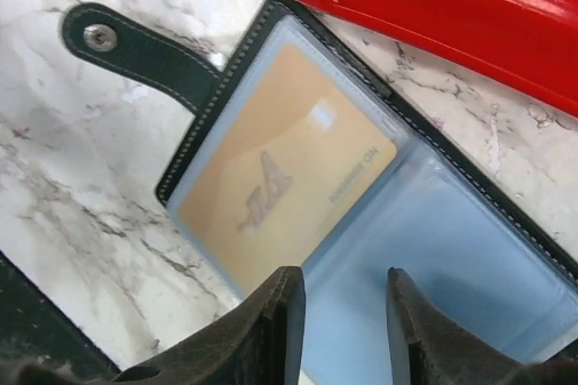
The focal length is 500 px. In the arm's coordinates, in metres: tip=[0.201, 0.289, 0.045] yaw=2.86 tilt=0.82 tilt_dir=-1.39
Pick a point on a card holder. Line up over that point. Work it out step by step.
Card holder: pixel (412, 213)
Going straight down, the gripper lands at: (376, 259)
Offset right in the image ≈ 0.013 m
Offset up in the image ≈ 0.016 m
Image right, in the arm's axes = (cos(yaw), sin(yaw)) = (cos(2.86), sin(2.86)) = (-0.961, 0.278)
Image up, in the arm's axes = (-sin(yaw), cos(yaw)) = (-0.278, -0.961)
Move = offset right · image right + offset up · image up = 0.013 · (-0.961, 0.278) + 0.016 · (-0.278, -0.961) = (-0.017, -0.012) m
Target = tip + move = (0.201, 0.289) + (-0.017, -0.012) = (0.184, 0.277) m
Distance to move = √((-0.017)² + (-0.012)²) = 0.021 m
Lined up before the move (within 0.02 m)? 0.021 ≥ 0.02, so no
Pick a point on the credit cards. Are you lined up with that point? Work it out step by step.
Credit cards: pixel (279, 184)
Going straight down, the gripper lands at: (376, 259)
Offset right in the image ≈ -0.035 m
Offset up in the image ≈ 0.025 m
Image right, in the arm's axes = (cos(yaw), sin(yaw)) = (cos(2.86), sin(2.86)) = (-0.961, 0.278)
Image up, in the arm's axes = (-sin(yaw), cos(yaw)) = (-0.278, -0.961)
Move = offset right · image right + offset up · image up = -0.035 · (-0.961, 0.278) + 0.025 · (-0.278, -0.961) = (0.027, -0.034) m
Target = tip + move = (0.201, 0.289) + (0.027, -0.034) = (0.228, 0.255) m
Distance to move = √(0.027² + (-0.034)²) = 0.043 m
Lined up (within 0.02 m)? 0.043 ≥ 0.02, so no
